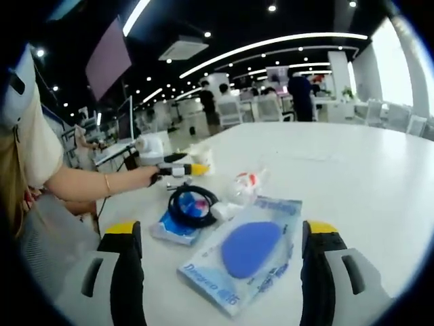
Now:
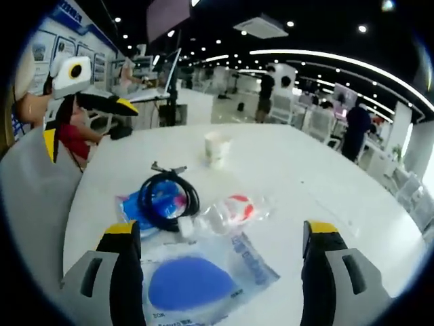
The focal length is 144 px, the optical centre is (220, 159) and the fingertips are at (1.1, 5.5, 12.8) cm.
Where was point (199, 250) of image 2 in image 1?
[239, 220]
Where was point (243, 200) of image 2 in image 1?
[245, 174]
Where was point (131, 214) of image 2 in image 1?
[174, 228]
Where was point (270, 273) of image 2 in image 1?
[294, 203]
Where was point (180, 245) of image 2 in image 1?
[224, 224]
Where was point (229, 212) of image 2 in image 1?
[242, 184]
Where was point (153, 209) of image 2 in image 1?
[188, 216]
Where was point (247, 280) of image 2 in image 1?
[284, 217]
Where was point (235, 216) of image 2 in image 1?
[248, 184]
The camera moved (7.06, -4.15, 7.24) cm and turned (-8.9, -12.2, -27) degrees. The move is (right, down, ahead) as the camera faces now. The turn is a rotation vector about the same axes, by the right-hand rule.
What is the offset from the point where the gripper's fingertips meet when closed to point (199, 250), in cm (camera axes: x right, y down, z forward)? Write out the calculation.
Match in image 1: (239, 220)
Lens distortion: too large to triangulate
Depth ~ 17.5 cm
Right of the camera ~ -3.1 cm
Down from the camera ~ 13.0 cm
Offset = (right, down, depth) - fingertips = (-3.1, 13.0, 17.5) - (1.1, 5.5, 12.8) = (-4.2, 7.5, 4.7) cm
Is that point where the fingertips would close? no
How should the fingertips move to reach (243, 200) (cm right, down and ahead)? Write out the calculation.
Match in image 1: (245, 174)
Lens distortion: small
With the camera's turn undone = (245, 174) rotated by (8.9, 12.2, 27) degrees = (272, 170)
Parallax in y = 170 - 200 = -30 px
Pixels from centre = 170 - 159 = 11 px
Depth = (focal length * move down - pixels from centre * move ahead) / parallax = (144 * (-4.15) - 11 * 7.24) / (-30) = (-597.6 - 79.64) / (-30) = -677.24 / (-30) = 22.6 cm
Right of the camera ~ 3.8 cm
Down from the camera ~ 6.6 cm
Offset = (right, down, depth) - fingertips = (3.8, 6.6, 22.6) - (1.1, 5.5, 12.8) = (2.7, 1.1, 9.8) cm
Is that point where the fingertips would close? no
